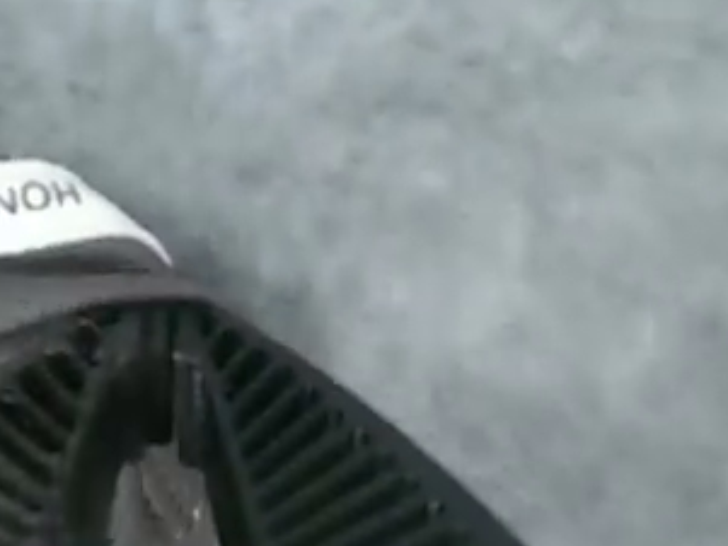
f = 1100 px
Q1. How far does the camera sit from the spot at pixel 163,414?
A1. approximately 5.1 in

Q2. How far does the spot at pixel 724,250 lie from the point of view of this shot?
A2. approximately 6.2 in

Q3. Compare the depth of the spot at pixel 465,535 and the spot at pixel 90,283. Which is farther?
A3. the spot at pixel 90,283

